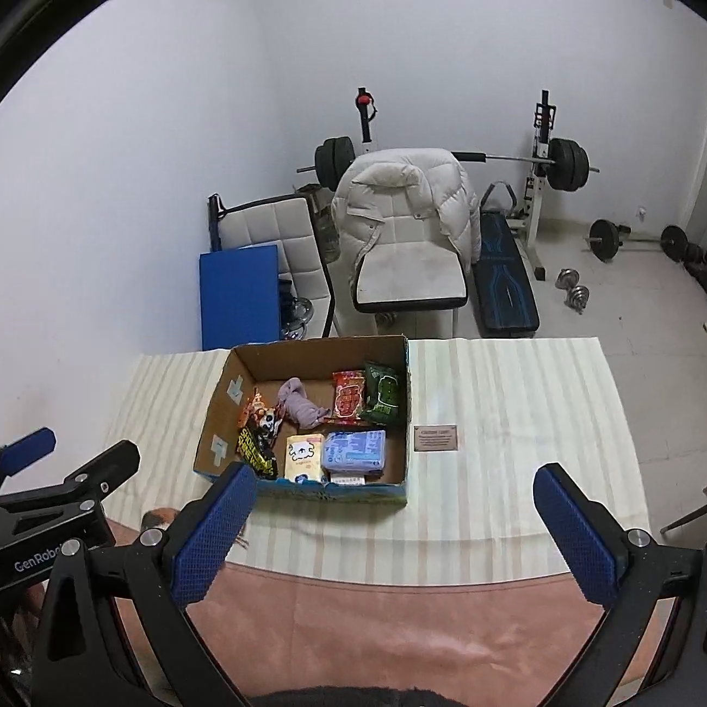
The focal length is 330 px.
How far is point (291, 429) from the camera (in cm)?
58.0
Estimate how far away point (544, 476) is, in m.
0.10
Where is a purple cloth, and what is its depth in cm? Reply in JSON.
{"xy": [301, 405], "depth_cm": 55.9}
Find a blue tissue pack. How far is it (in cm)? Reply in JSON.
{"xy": [355, 451], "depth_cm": 49.2}
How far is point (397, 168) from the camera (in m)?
1.15
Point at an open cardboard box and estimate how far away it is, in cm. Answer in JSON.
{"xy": [215, 425], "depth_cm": 50.9}
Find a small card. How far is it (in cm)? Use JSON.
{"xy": [435, 438], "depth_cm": 55.4}
